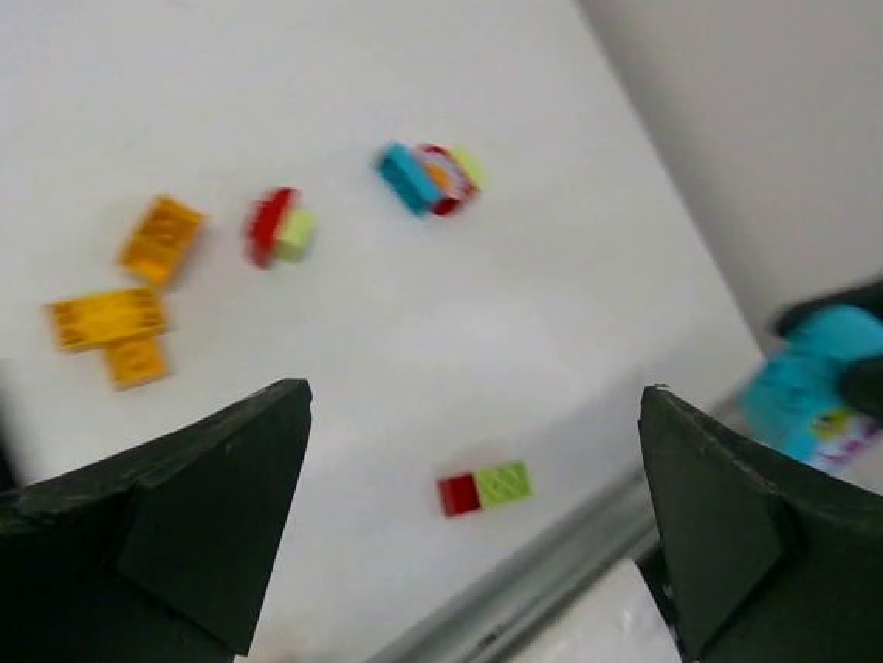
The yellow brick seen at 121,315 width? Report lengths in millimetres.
32mm
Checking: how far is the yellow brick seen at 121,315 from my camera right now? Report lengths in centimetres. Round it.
Around 40cm.
